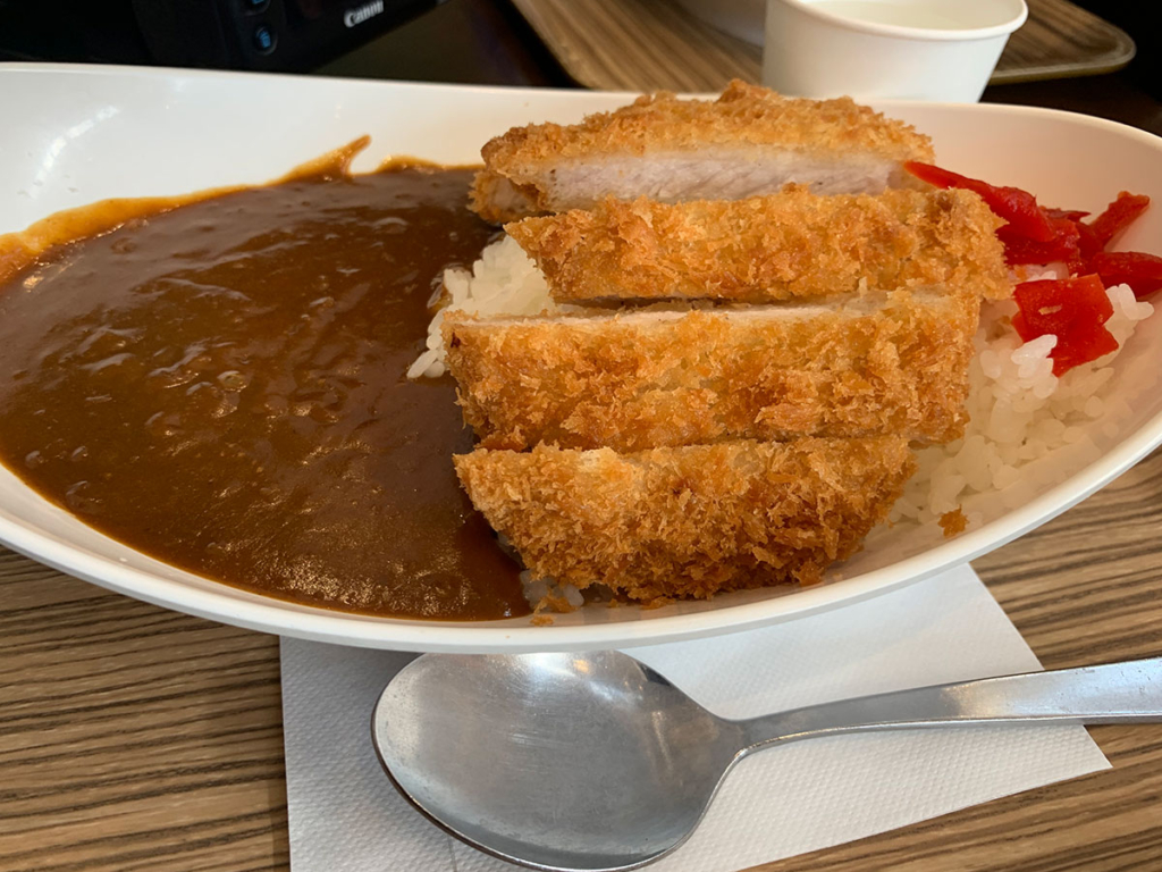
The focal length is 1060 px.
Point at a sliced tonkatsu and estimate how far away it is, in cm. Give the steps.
Pixel: (695, 153)
Edges: (479, 175), (925, 136)
Size in pixels = √((925 − 479)² + (175 − 136)²) = 448 px
Actual size ≈ 10.4 cm
Distance = focal length × actual size ÷ size in pixels = 1060 × 10.4 ÷ 448 = 24.6 cm
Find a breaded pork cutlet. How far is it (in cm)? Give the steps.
Pixel: (717, 375)
Edges: (456, 379), (968, 360)
Size in pixels = √((968 − 456)² + (379 − 360)²) = 512 px
Actual size ≈ 9.7 cm
Distance = focal length × actual size ÷ size in pixels = 1060 × 9.7 ÷ 512 = 20.1 cm
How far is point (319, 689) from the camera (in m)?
0.190
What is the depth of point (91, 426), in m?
0.219
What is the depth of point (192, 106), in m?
0.279
